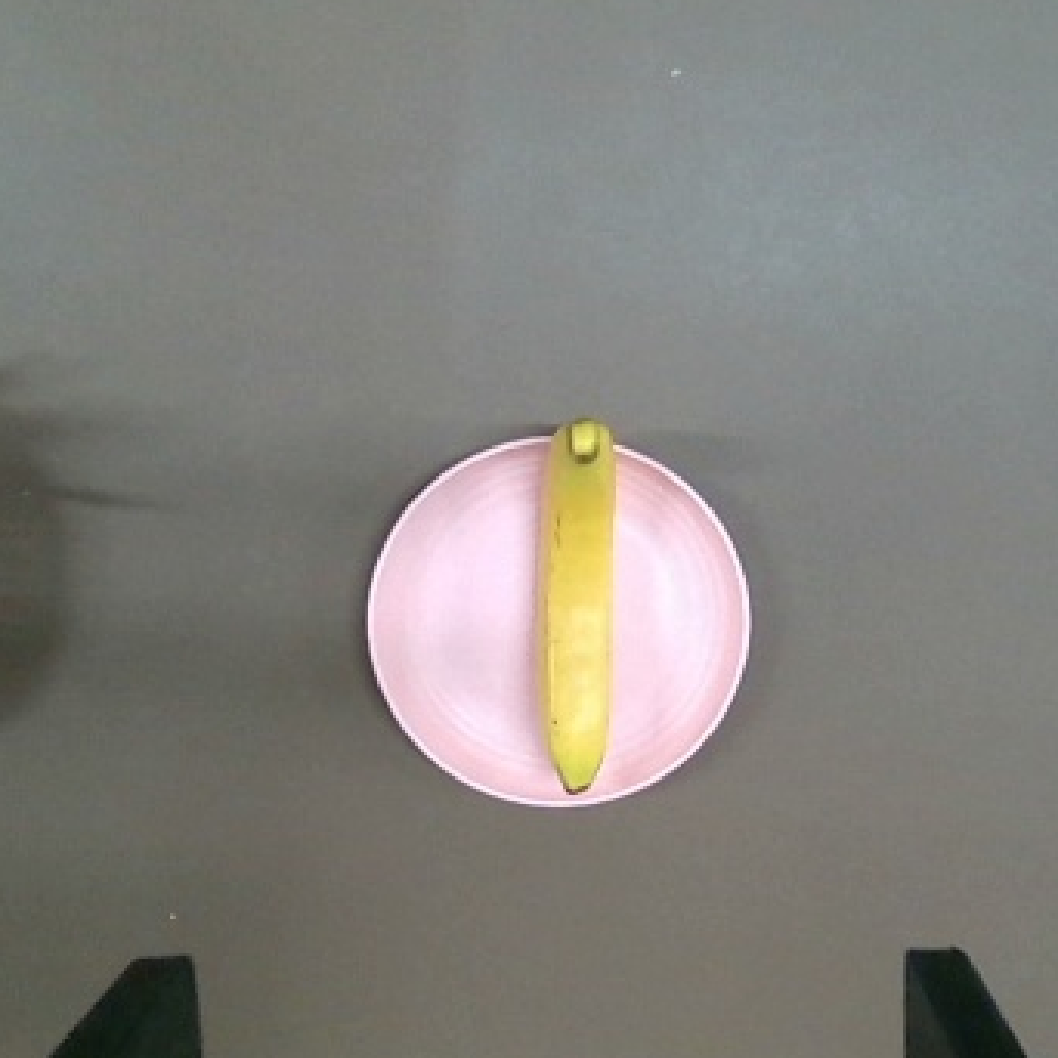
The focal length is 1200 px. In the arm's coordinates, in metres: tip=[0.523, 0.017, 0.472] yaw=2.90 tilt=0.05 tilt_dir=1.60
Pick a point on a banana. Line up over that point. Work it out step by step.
Banana: at (580, 487)
Spot straight below the gripper: (588, 519)
Gap right in the picture ≈ -0.004 m
Gap up in the picture ≈ 0.016 m
Picture right, in the arm's axes = (cos(yaw), sin(yaw)) = (cos(2.90), sin(2.90)) = (-0.971, 0.239)
Picture up, in the arm's axes = (-sin(yaw), cos(yaw)) = (-0.239, -0.971)
Move = gap right * picture right + gap up * picture up = -0.004 * (-0.971, 0.239) + 0.016 * (-0.239, -0.971) = (0.000, -0.016) m
Goal = tip + move = (0.523, 0.017) + (0.000, -0.016) = (0.523, 0.001) m
Length of the move = sqrt(0.000^2 + (-0.016)^2) = 0.016 m
Lined up before moving (within 0.02 m)? 0.016 < 0.02, so yes
